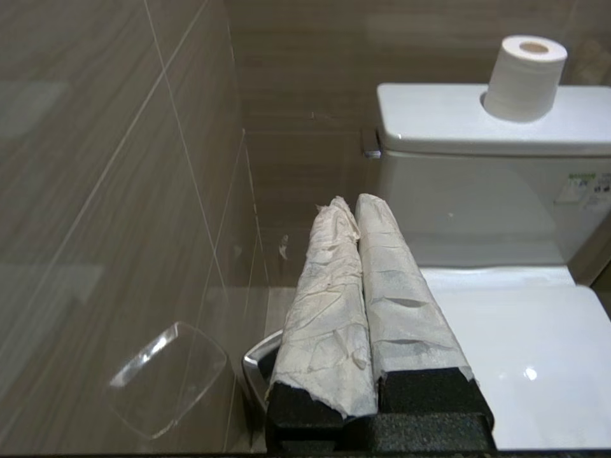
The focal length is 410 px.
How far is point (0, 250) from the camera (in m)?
0.214
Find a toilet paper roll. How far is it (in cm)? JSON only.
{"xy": [526, 76], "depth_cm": 59.7}
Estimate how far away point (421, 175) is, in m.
0.652
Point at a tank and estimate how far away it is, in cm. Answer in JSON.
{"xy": [498, 185], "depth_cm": 66.7}
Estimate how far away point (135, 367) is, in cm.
38.2
